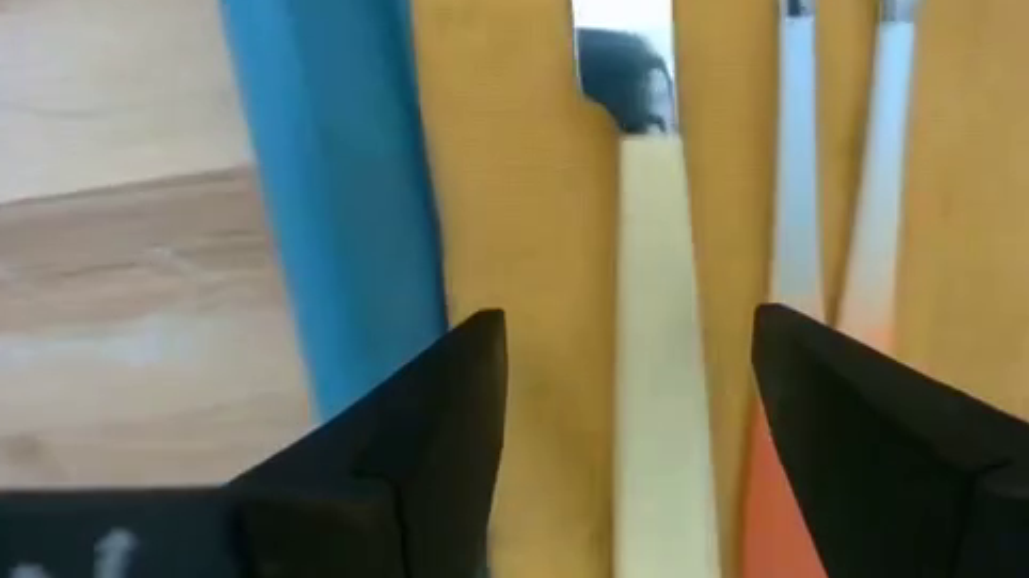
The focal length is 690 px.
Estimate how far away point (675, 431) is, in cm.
11.8
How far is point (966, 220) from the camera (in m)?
0.118
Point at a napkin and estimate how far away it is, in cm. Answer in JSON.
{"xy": [492, 71], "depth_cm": 11.4}
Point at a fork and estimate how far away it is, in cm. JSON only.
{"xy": [797, 11], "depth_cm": 11.3}
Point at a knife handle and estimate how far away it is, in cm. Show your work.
Position in the image: (652, 436)
Edges: (618, 359), (701, 359)
Size in the image = 701 - 618 = 83 px
Actual size ≈ 1.4 cm
Depth = focal length * actual size / size in the image = 690 * 1.4 / 83 = 11.6 cm
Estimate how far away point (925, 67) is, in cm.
11.4
